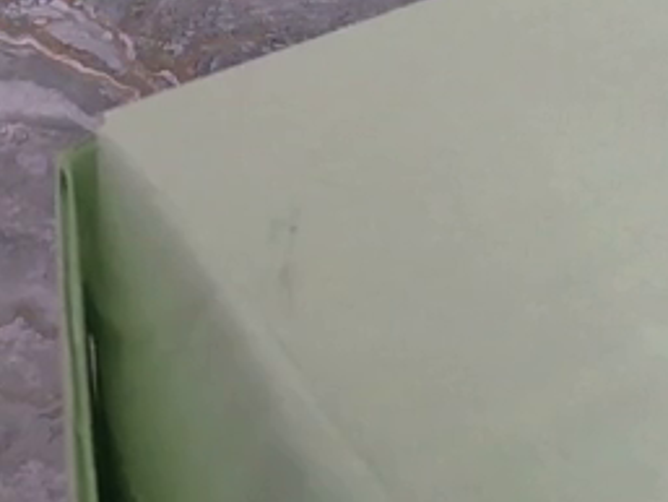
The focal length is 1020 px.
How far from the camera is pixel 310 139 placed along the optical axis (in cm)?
6.4

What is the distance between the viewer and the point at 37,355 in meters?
0.185

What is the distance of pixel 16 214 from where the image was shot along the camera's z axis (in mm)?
203

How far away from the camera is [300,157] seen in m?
0.063

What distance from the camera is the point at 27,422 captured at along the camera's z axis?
177 mm

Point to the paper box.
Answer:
[528, 284]

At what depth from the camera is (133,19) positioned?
244mm
